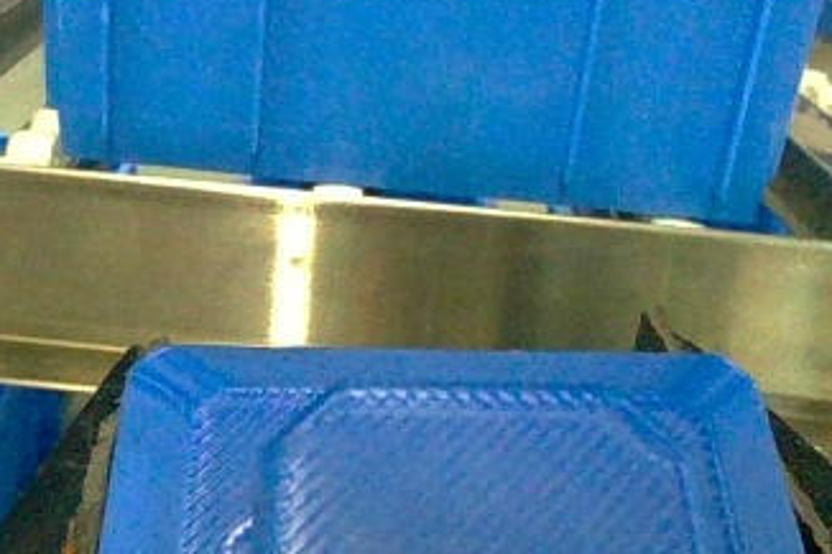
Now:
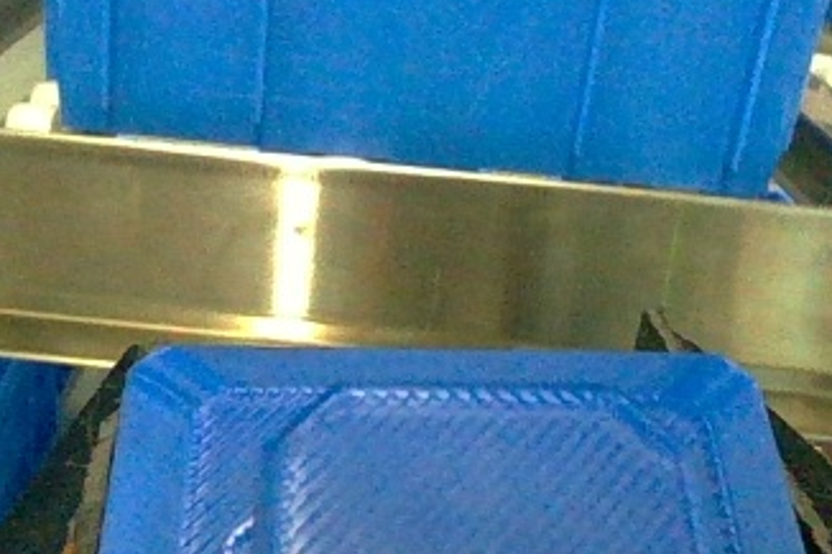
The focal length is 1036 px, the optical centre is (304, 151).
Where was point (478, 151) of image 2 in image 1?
[471, 180]
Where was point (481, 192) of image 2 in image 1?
[473, 225]
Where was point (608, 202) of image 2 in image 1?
[598, 234]
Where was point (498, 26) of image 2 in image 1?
[490, 58]
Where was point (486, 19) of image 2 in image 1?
[478, 51]
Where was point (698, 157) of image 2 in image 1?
[686, 184]
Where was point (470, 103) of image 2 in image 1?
[463, 133]
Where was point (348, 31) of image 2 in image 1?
[342, 64]
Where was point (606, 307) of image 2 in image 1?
[596, 335]
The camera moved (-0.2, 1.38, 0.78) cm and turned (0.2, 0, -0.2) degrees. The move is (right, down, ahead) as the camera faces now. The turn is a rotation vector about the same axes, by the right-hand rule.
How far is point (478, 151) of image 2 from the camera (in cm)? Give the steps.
In image 1: (471, 180)
Lens distortion: small
Without the rotation = (471, 180) rotated by (-0.2, 0, 0.2) degrees = (471, 184)
Shift in y = 184 − 151 = 33 px
Pixels from centre = 184 − 151 = 33 px
Depth = (focal length × move down − pixels from centre × move ahead) / shift = (1036 × 1.38 − 33 × 0.78) / 33 = (1429.68 − 25.74) / 33 = 1403.94 / 33 = 42.5 cm
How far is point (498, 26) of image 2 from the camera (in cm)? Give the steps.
In image 1: (490, 58)
Lens distortion: small
Without the rotation = (490, 58) rotated by (-0.2, 0, 0.2) degrees = (490, 62)
Shift in y = 62 − 26 = 36 px
Pixels from centre = 62 − 151 = -89 px
Depth = (focal length × move down − pixels from centre × move ahead) / shift = (1036 × 1.38 − (-89) × 0.78) / 36 = (1429.68 − (-69.42)) / 36 = 1499.1 / 36 = 41.6 cm
